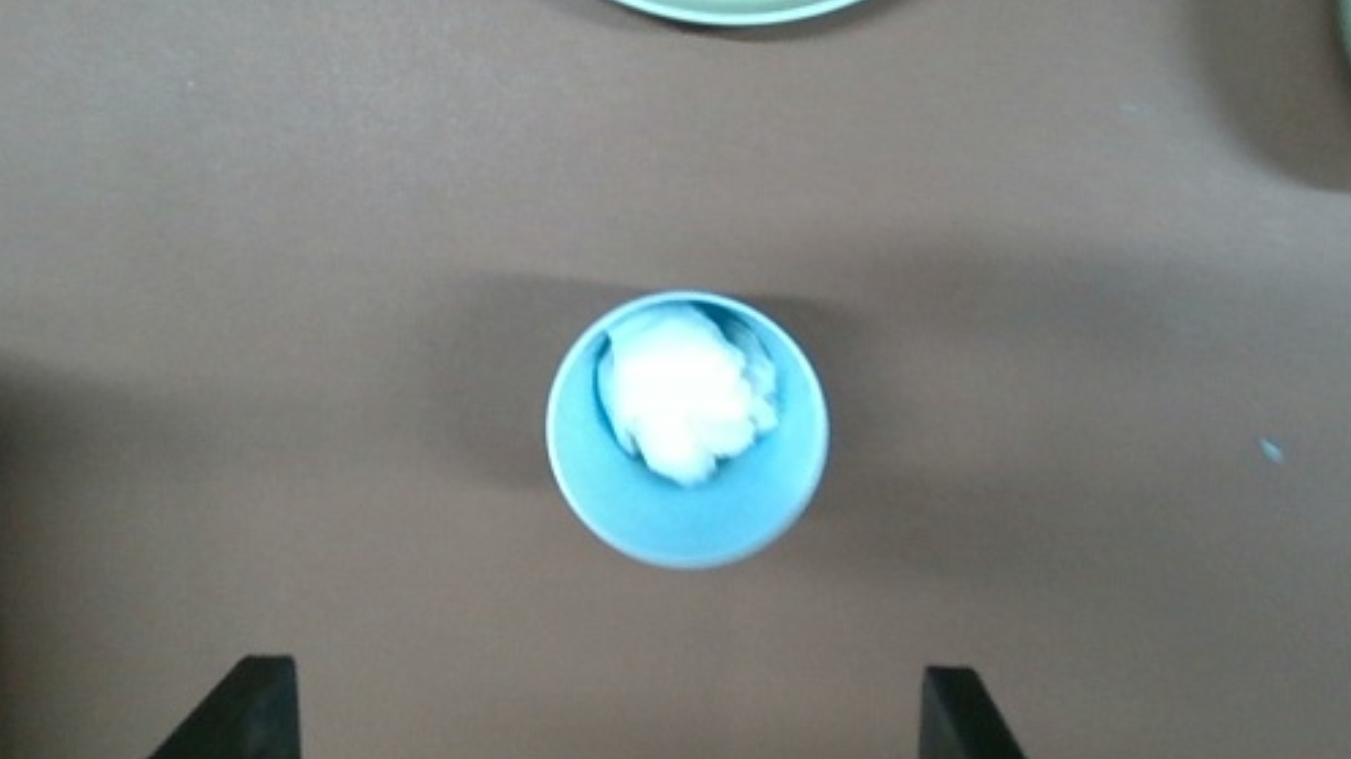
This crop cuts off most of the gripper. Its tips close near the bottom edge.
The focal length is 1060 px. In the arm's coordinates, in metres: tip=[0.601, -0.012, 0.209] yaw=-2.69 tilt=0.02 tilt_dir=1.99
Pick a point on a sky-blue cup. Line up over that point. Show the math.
Sky-blue cup: at (713, 522)
Where the gripper would land: (646, 459)
Offset right in the image: about 0.021 m
Offset up in the image: about -0.014 m
Image right, in the arm's axes = (cos(yaw), sin(yaw)) = (cos(-2.69), sin(-2.69)) = (-0.900, -0.436)
Image up, in the arm's axes = (-sin(yaw), cos(yaw)) = (0.436, -0.900)
Move = offset right * image right + offset up * image up = 0.021 * (-0.900, -0.436) + (-0.014) * (0.436, -0.900) = (-0.025, 0.003) m
Goal = tip + move = (0.601, -0.012) + (-0.025, 0.003) = (0.576, -0.009) m
Distance to move = sqrt((-0.025)^2 + 0.003^2) = 0.025 m
Lined up before moving (within 0.02 m)? 0.025 >= 0.02, so no
